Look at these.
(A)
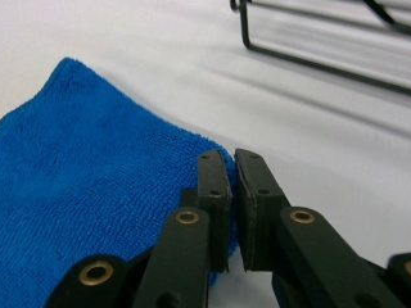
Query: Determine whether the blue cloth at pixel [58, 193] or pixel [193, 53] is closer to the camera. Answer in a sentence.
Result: That would be the blue cloth at pixel [58, 193].
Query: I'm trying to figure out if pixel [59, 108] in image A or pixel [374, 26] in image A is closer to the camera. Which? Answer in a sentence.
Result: Pixel [59, 108] in image A is the nearer one.
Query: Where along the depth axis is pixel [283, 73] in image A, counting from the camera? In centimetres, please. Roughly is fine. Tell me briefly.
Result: Looks like 17 centimetres.
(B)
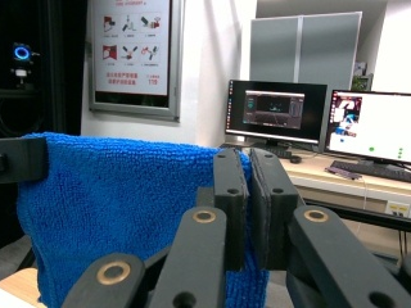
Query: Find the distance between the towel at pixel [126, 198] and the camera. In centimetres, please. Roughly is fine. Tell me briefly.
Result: 16 centimetres or so.
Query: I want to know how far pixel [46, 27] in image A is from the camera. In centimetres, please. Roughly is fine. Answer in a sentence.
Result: Its depth is about 24 centimetres.
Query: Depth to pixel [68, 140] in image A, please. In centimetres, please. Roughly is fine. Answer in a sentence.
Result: I'd estimate 14 centimetres.
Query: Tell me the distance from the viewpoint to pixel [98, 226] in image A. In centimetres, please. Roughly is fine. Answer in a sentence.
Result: Its depth is about 10 centimetres.
